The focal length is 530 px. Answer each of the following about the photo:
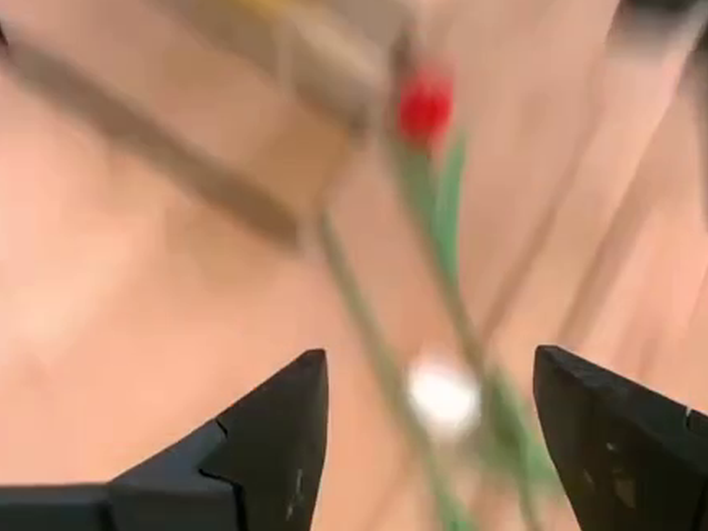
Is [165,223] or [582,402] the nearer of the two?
[582,402]

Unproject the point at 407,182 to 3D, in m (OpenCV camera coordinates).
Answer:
(0.037, -0.057, 0.362)

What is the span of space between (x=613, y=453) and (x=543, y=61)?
43.8 centimetres

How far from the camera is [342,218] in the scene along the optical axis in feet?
1.121

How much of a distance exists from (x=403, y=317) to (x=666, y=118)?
1.091ft

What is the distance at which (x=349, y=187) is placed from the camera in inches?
13.77

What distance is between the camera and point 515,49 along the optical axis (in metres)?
0.438

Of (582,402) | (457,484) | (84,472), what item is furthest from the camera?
(457,484)

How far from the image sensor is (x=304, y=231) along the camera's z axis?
0.331 m

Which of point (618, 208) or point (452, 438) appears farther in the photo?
point (618, 208)

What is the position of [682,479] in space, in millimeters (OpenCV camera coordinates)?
(39, 25, 59)

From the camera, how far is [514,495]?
313 millimetres

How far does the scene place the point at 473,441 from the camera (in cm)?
31.7

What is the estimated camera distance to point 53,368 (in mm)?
267

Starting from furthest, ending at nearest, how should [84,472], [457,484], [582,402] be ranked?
[457,484] > [84,472] > [582,402]

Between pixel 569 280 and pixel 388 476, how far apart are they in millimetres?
193

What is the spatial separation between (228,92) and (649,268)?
0.339 m

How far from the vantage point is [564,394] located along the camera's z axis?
0.089 metres

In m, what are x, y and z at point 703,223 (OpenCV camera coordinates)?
(0.302, -0.037, 0.439)

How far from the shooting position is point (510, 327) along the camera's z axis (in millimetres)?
351

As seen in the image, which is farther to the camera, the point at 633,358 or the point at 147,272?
the point at 633,358

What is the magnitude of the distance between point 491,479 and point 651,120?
1.149 feet

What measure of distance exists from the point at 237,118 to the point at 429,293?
0.545 feet
